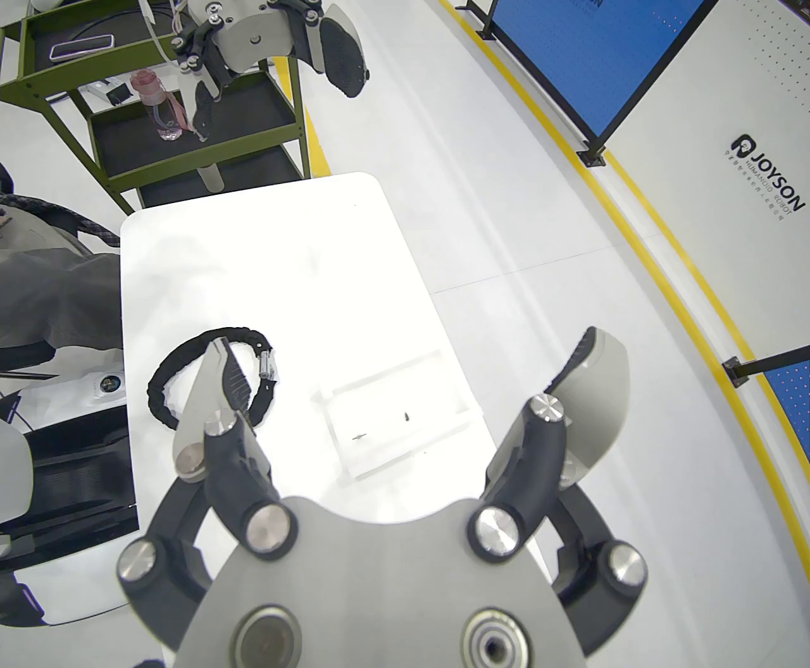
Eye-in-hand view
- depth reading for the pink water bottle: 92.6 cm
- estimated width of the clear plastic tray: 15.1 cm
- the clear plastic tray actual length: 25.7 cm
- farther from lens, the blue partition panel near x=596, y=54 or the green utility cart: the blue partition panel
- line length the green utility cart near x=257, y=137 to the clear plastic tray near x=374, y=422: 96.6 cm
